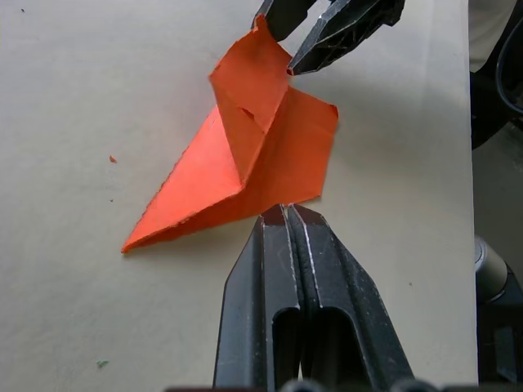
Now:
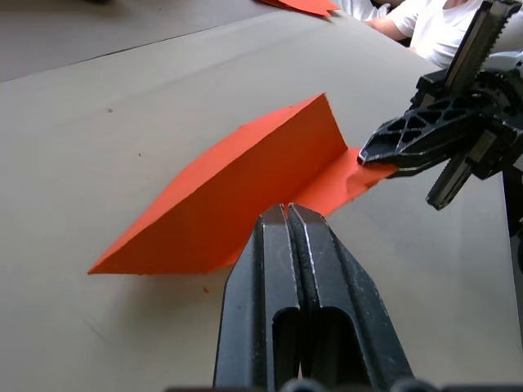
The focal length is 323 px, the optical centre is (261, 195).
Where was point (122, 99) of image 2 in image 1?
out of view
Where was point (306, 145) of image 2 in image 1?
moved
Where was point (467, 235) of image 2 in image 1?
[422, 117]
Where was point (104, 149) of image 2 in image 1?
out of view
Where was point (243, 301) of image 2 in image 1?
on the gripper
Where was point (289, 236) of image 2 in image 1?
on the gripper
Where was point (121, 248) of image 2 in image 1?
moved
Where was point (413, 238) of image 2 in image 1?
[362, 118]
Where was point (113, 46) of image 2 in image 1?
out of view
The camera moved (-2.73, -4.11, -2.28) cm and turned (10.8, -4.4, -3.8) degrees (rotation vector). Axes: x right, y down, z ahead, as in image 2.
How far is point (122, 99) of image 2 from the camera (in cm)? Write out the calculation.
Same point in image 1: out of view, so can't triangulate
Depth by eye ≈ 25.8 cm
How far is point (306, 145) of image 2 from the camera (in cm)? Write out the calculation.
Same point in image 1: it moved, so can't triangulate
Depth by eye ≈ 17.6 cm
